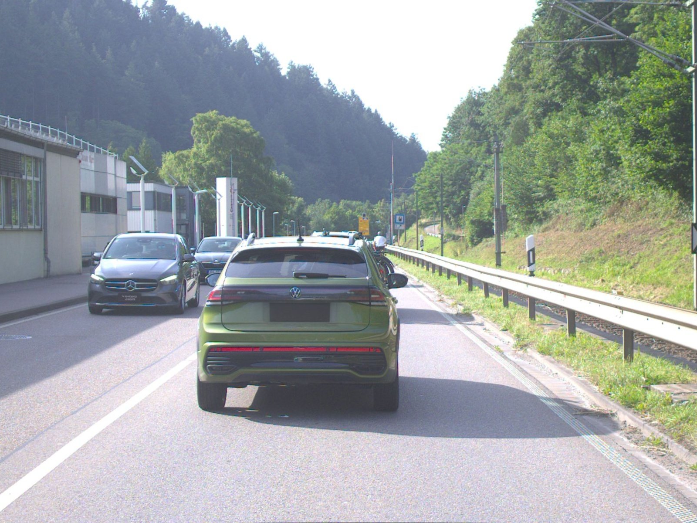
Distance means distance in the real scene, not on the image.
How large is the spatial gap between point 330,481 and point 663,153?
53816 mm

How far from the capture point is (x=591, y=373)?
1548 cm

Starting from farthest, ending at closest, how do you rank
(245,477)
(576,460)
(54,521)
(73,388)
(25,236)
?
(25,236)
(73,388)
(576,460)
(245,477)
(54,521)

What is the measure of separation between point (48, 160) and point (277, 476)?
119 feet

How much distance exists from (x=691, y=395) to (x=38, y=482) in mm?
5891

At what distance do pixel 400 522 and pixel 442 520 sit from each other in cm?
29

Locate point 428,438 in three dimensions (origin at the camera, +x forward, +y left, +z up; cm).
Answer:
(1140, -61, -134)

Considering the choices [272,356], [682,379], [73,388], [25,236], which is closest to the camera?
[272,356]

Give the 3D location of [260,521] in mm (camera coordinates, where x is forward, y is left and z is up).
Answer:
(8038, 473, -1391)

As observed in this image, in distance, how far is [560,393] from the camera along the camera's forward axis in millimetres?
14561

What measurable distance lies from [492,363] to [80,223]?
1310 inches

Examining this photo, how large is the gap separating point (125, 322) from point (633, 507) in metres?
17.7

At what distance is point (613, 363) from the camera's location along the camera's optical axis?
15.8m

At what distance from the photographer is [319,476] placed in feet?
31.3

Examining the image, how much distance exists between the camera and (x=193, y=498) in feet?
28.5

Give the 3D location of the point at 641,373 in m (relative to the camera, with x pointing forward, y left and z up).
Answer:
(14.21, -2.79, -1.06)

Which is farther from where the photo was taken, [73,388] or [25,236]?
[25,236]

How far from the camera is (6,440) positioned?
35.9 feet

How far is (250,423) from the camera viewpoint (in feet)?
39.9

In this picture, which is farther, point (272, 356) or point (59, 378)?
point (59, 378)

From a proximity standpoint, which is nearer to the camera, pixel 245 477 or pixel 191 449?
pixel 245 477

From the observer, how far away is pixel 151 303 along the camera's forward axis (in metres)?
28.6

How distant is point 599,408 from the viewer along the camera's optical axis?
13.5 metres
